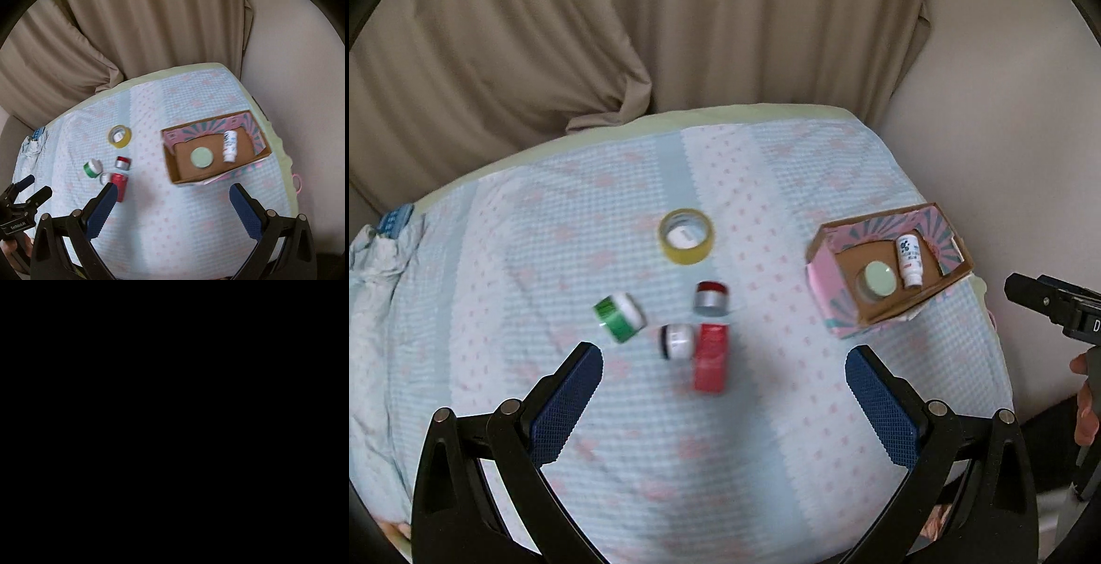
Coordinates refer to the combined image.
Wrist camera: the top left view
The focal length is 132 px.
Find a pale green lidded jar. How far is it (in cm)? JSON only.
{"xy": [202, 157], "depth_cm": 40.3}
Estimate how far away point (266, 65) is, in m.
0.49
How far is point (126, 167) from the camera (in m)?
0.46
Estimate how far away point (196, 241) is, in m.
0.33
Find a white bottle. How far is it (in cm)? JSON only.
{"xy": [230, 146], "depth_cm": 40.1}
